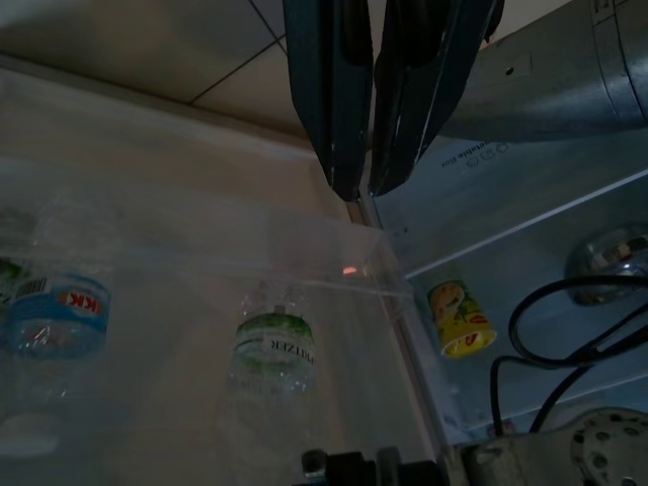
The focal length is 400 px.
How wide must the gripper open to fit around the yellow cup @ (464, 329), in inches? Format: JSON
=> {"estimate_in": 2.6}
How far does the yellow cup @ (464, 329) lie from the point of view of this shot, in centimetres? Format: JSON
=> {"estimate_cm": 56.3}
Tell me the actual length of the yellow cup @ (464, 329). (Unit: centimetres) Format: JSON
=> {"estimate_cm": 10.8}
